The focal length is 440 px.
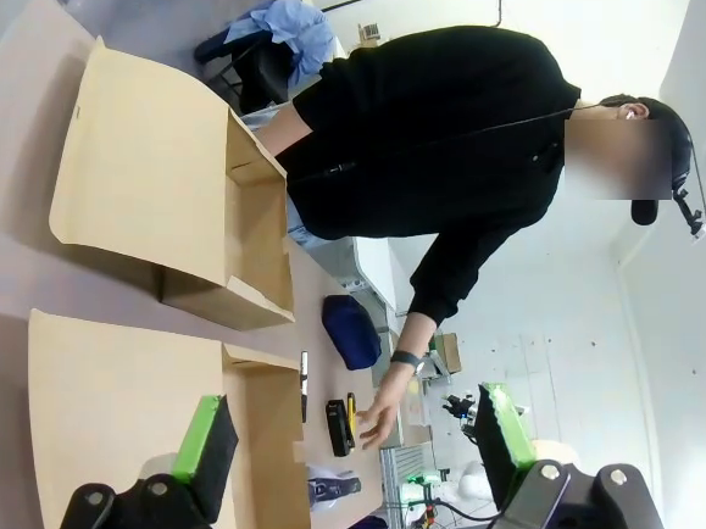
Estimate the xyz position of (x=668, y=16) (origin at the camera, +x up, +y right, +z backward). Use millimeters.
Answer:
(1675, 2098, -2057)

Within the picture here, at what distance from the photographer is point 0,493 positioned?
209mm

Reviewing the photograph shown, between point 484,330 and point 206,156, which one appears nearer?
point 206,156

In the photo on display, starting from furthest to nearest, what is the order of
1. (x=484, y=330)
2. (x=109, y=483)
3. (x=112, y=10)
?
(x=484, y=330)
(x=112, y=10)
(x=109, y=483)

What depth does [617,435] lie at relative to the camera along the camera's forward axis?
2.87 metres

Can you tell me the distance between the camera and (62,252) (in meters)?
0.33

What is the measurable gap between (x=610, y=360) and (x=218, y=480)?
3853mm

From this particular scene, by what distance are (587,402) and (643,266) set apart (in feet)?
4.04

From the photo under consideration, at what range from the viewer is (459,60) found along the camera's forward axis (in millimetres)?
669

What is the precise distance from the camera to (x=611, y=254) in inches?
145.09

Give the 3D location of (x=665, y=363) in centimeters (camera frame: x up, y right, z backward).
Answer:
(-73.9, 240.3, -274.1)

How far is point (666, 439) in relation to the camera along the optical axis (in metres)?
2.58

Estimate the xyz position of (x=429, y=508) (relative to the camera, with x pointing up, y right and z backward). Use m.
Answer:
(-1.272, 0.405, -2.042)

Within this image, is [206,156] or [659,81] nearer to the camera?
[206,156]

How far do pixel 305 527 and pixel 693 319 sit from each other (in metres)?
3.12

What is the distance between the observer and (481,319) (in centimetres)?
377.1

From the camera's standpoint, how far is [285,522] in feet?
1.67

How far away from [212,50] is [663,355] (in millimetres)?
3691

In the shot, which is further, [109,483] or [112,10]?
[112,10]

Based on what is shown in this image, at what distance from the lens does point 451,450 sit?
10.184 ft

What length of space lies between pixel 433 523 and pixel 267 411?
2.15 meters

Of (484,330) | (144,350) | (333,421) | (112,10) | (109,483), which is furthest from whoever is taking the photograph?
(484,330)

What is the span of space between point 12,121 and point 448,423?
11.098 ft
